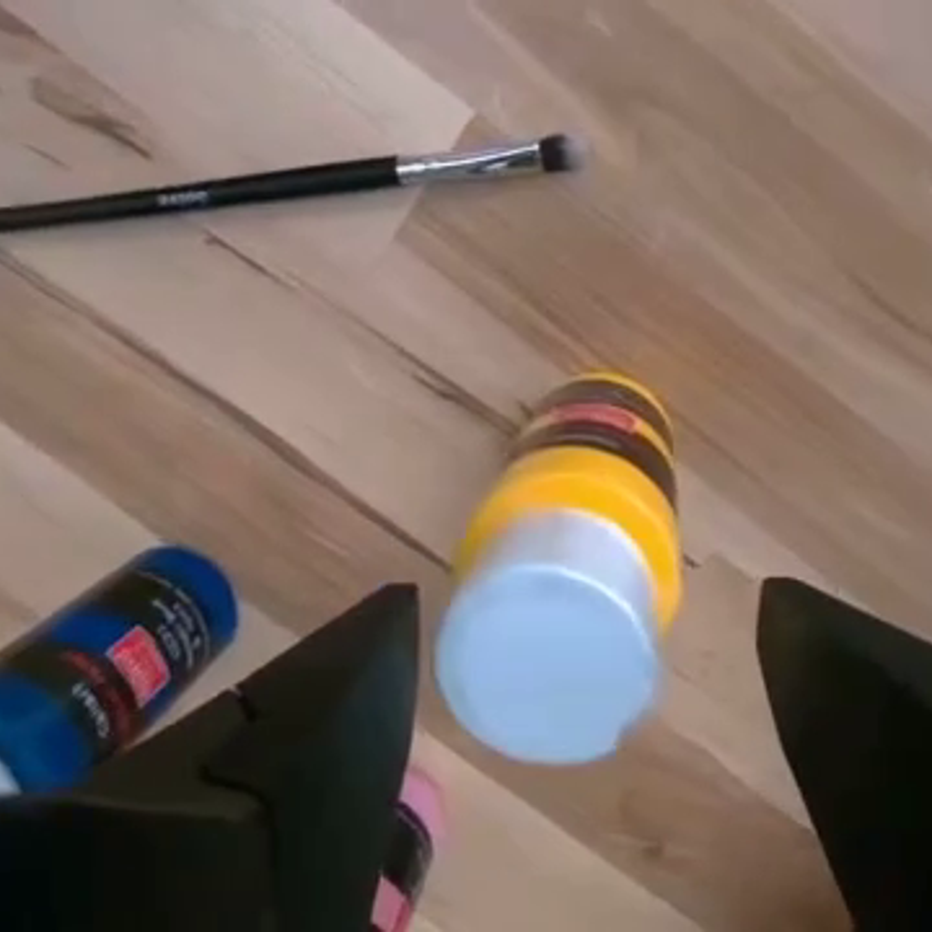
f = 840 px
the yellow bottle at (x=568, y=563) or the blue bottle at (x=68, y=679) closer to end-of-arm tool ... the yellow bottle
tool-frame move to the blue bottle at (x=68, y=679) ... left: 9.9 cm, down: 4.0 cm and forward: 4.1 cm
